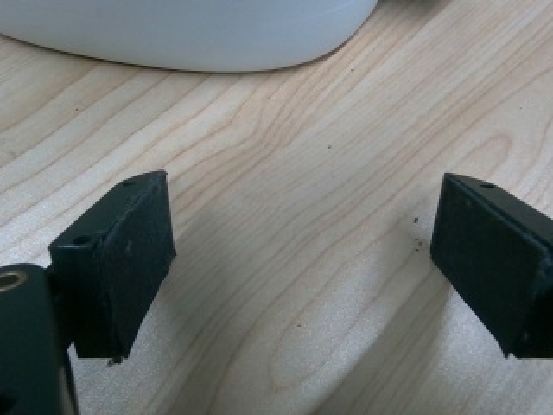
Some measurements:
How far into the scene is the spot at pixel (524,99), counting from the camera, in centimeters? approx. 12.8 centimeters
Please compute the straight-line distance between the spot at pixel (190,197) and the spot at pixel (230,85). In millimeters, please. approx. 44 millimeters
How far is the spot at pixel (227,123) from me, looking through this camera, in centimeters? approx. 12.2 centimeters
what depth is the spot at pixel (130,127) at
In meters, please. approx. 0.122 meters
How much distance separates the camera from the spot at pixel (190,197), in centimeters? approx. 11.1 centimeters
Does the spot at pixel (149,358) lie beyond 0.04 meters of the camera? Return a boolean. true
